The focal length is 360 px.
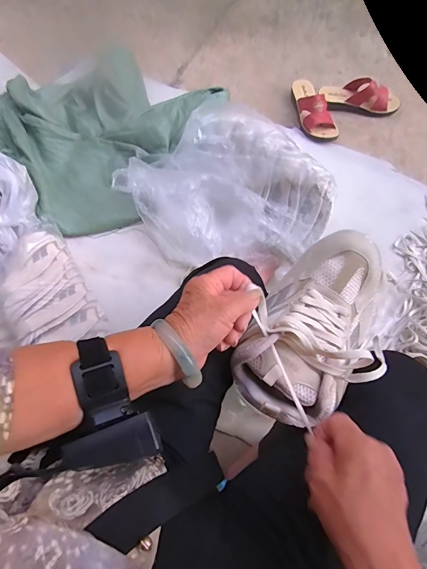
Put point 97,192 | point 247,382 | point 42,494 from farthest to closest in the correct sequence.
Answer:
point 97,192 > point 247,382 > point 42,494

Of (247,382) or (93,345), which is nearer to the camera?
(93,345)

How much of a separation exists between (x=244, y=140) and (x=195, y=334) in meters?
0.673

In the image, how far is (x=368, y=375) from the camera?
347mm

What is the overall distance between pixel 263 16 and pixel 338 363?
1382 mm

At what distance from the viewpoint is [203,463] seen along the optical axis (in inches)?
15.04

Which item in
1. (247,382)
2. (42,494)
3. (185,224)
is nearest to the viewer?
(42,494)

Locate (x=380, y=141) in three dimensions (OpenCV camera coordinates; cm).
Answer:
(48.1, -41.3, 103.8)

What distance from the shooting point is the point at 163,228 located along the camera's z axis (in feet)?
2.473

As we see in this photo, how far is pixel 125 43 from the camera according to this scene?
1.218m

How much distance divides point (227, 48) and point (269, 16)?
0.778ft

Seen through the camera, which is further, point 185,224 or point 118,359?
point 185,224

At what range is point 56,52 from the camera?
4.313 ft

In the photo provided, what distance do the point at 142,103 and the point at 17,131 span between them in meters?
0.366

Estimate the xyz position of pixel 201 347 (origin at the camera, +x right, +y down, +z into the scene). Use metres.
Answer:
(-0.010, 0.053, 0.304)

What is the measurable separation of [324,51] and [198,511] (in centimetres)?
138.0

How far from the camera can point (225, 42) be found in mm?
1216

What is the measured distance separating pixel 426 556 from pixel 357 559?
0.425 metres

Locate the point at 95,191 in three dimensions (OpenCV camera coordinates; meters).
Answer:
(-0.310, -0.244, 0.950)

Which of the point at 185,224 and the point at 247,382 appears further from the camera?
the point at 185,224

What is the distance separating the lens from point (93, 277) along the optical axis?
0.888 m

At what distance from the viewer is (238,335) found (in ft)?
1.129

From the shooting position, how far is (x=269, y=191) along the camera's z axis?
2.737ft
